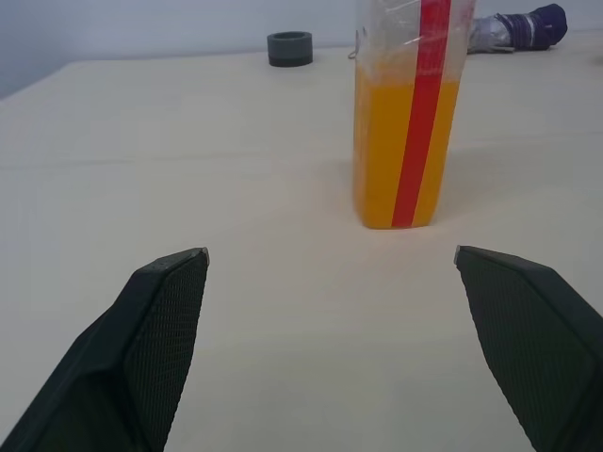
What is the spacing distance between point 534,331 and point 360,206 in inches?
6.10

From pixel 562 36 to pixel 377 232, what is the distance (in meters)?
0.50

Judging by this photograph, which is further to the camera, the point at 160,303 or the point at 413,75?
the point at 413,75

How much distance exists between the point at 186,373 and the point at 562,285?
8.0 centimetres

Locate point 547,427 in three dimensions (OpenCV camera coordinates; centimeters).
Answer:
(4.4, 3.6, 6.6)

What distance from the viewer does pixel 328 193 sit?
24.8cm

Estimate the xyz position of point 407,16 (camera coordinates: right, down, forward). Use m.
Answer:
(0.045, -0.092, 0.158)

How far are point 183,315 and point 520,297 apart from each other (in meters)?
0.07

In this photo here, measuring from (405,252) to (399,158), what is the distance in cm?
5.0

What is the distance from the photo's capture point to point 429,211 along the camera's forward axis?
0.21 m

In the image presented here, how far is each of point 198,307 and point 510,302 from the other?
7.2cm

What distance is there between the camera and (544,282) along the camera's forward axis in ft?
0.24

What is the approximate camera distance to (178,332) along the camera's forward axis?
3.07 inches

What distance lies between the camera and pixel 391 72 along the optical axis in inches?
6.74

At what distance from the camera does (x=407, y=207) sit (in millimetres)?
209

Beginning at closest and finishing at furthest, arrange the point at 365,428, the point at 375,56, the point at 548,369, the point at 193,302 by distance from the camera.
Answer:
the point at 548,369 < the point at 193,302 < the point at 365,428 < the point at 375,56

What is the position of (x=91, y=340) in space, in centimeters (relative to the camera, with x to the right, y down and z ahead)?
(-3.5, 1.9, 6.1)

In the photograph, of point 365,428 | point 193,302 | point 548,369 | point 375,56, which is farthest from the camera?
point 375,56

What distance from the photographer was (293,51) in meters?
0.50

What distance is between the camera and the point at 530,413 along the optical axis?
7.1 cm

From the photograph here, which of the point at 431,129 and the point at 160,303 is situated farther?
the point at 431,129

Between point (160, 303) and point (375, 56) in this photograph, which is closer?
point (160, 303)

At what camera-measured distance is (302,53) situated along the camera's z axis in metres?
0.51
